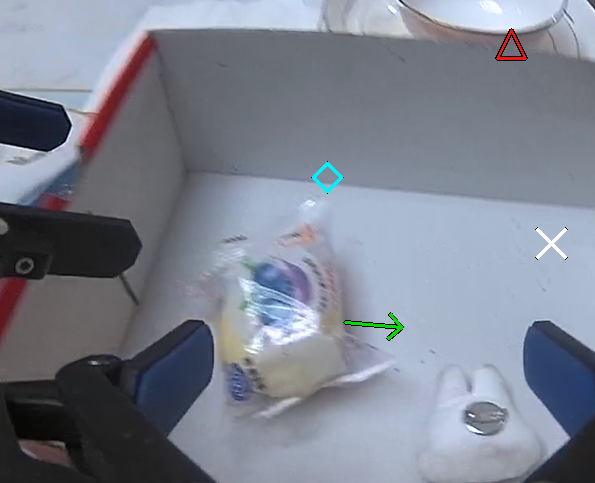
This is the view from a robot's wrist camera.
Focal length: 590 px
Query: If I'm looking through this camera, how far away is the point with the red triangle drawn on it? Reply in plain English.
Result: Seen from the camera, the point with the red triangle drawn on it lies at a depth of 0.312 m.
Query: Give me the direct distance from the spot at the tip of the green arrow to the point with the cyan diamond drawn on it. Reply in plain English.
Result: The spot at the tip of the green arrow and the point with the cyan diamond drawn on it are 0.105 m apart.
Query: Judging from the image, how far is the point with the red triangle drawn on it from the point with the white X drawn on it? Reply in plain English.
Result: The 3D distance between the point with the red triangle drawn on it and the point with the white X drawn on it comes to 0.119 m.
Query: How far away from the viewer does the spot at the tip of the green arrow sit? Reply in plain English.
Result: In camera coordinates, the spot at the tip of the green arrow has a depth of 0.298 m.
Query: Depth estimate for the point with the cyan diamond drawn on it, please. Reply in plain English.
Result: Seen from the camera, the point with the cyan diamond drawn on it lies at a depth of 0.351 m.
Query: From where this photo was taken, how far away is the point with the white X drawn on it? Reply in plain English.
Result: The depth of the point with the white X drawn on it is 0.318 m.
